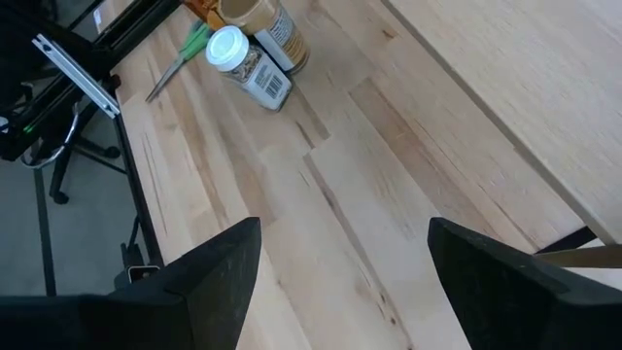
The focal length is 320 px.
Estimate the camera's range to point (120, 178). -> 159.3 cm.
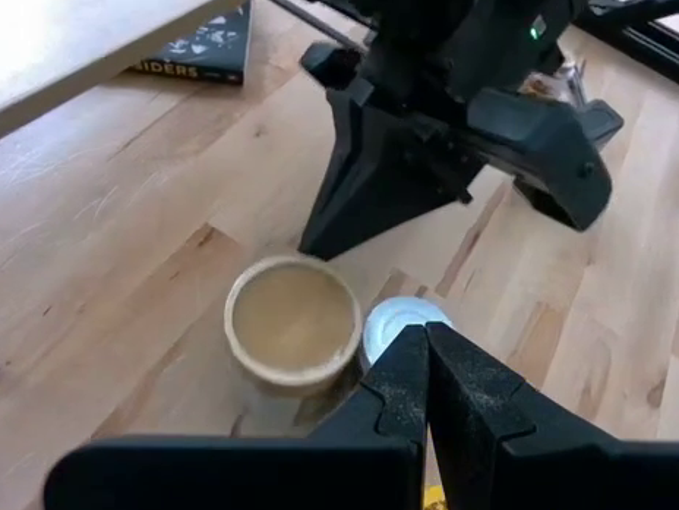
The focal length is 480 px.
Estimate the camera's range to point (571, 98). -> 49.2 cm.
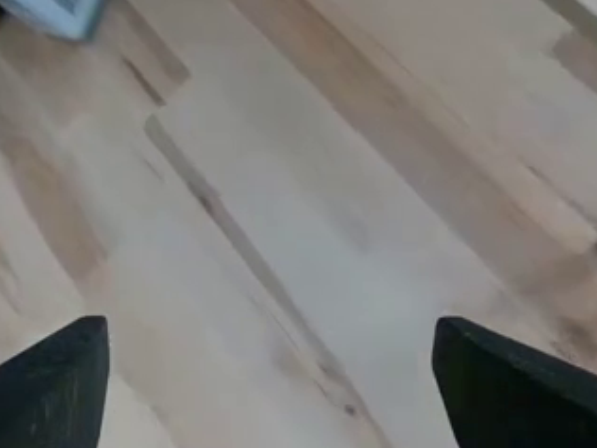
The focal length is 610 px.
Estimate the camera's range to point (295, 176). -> 32.5 cm.
